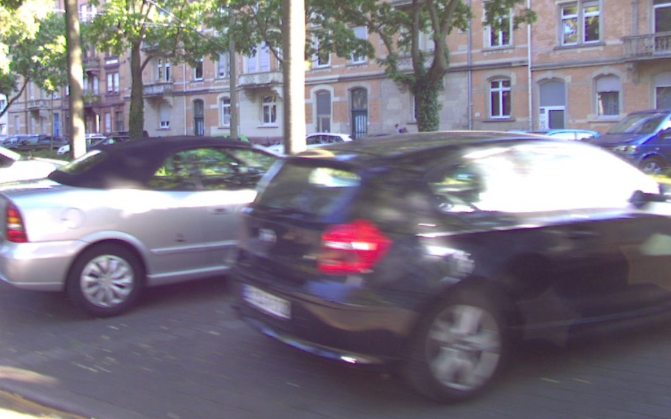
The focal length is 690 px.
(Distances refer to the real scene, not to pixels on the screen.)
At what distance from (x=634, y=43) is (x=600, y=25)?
1.78 m

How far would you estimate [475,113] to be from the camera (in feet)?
127

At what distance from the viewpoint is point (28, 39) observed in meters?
46.2

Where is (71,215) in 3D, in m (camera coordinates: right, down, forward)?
(-2.05, 0.06, 5.17)

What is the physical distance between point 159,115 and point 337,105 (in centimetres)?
1921

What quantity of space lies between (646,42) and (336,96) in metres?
17.7

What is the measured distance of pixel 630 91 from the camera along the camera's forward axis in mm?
33909

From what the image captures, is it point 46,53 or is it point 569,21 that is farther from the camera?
point 46,53

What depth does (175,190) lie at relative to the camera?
566 centimetres

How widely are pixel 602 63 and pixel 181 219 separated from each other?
1279 inches

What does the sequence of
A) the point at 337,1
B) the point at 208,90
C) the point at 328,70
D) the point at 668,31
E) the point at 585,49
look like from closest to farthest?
the point at 337,1, the point at 585,49, the point at 668,31, the point at 328,70, the point at 208,90

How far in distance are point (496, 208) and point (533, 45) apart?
1359 inches

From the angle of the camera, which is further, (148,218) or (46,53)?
(46,53)

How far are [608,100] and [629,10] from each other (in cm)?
410

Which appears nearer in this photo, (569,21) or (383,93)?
(569,21)

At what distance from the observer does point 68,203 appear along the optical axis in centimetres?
518

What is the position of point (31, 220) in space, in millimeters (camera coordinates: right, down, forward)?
(-2319, 99, 5031)

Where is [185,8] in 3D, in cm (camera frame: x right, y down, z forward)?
(-682, -891, 3044)

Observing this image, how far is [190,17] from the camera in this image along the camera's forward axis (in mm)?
32296

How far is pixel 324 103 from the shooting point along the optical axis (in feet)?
149

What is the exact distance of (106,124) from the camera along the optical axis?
62254mm

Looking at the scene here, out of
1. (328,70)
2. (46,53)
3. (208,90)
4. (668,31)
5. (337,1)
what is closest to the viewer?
(337,1)

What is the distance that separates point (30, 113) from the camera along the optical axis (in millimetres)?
69518
